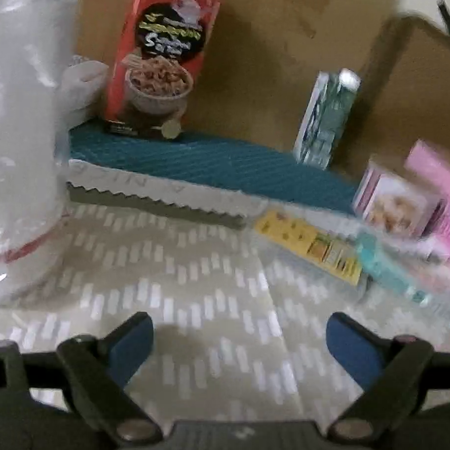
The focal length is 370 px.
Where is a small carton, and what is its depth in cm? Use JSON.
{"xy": [327, 119], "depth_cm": 43.4}
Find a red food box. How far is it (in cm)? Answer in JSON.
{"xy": [161, 47], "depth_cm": 31.4}
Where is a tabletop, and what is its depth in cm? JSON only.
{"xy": [186, 309], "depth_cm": 17.7}
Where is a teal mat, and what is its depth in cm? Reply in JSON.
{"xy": [216, 161], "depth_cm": 35.2}
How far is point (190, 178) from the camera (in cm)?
30.4
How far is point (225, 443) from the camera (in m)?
0.055
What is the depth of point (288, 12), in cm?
40.8
